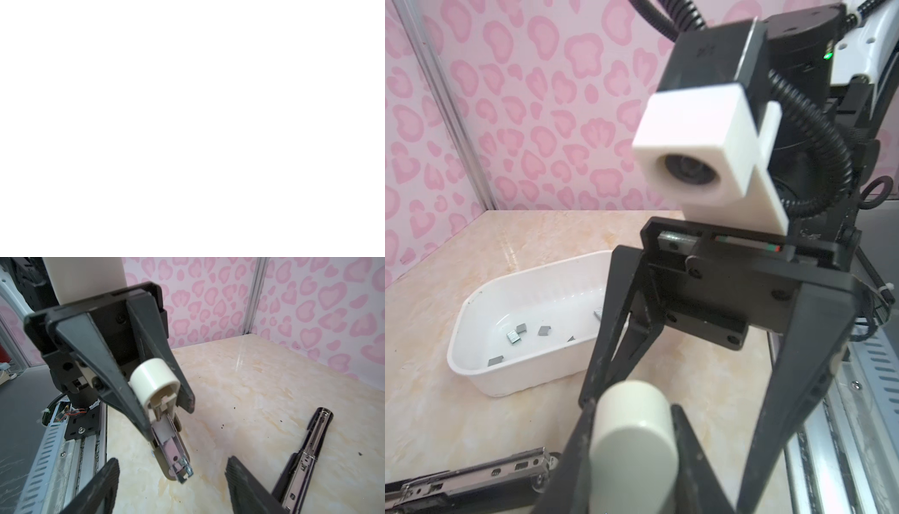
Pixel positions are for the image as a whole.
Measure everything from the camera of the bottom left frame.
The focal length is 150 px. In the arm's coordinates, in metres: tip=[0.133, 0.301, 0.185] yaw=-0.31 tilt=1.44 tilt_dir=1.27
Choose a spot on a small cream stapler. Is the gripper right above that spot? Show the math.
Small cream stapler: pixel (154, 379)
Spot straight below the gripper: (169, 465)
Offset right in the image ≈ -0.004 m
Offset up in the image ≈ 0.008 m
Image right, in the arm's axes = (cos(yaw), sin(yaw)) = (cos(-0.31), sin(-0.31)) = (0.952, -0.305)
Image up, in the arm's axes = (-sin(yaw), cos(yaw)) = (0.305, 0.952)
Move = offset right · image right + offset up · image up = -0.004 · (0.952, -0.305) + 0.008 · (0.305, 0.952) = (-0.001, 0.009) m
Target = tip + move = (0.133, 0.301) + (-0.001, 0.009) = (0.132, 0.310) m
Length of the move = √((-0.001)² + 0.009²) = 0.009 m
Lined up (within 0.02 m)? 0.009 < 0.02, so yes
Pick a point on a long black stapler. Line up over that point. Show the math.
Long black stapler: pixel (303, 459)
Spot straight below the gripper: (169, 465)
Offset right in the image ≈ 0.212 m
Offset up in the image ≈ 0.086 m
Image right, in the arm's axes = (cos(yaw), sin(yaw)) = (cos(-0.31), sin(-0.31)) = (0.952, -0.305)
Image up, in the arm's axes = (-sin(yaw), cos(yaw)) = (0.305, 0.952)
Move = offset right · image right + offset up · image up = 0.212 · (0.952, -0.305) + 0.086 · (0.305, 0.952) = (0.228, 0.017) m
Target = tip + move = (0.133, 0.301) + (0.228, 0.017) = (0.361, 0.318) m
Length of the move = √(0.228² + 0.017²) = 0.229 m
Lined up already (within 0.02 m)? 0.229 ≥ 0.02, so no
